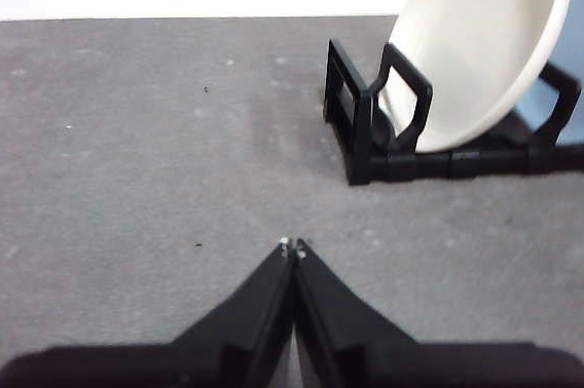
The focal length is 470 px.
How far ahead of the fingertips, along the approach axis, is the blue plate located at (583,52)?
12.3 in
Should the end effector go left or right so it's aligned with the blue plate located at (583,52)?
Right
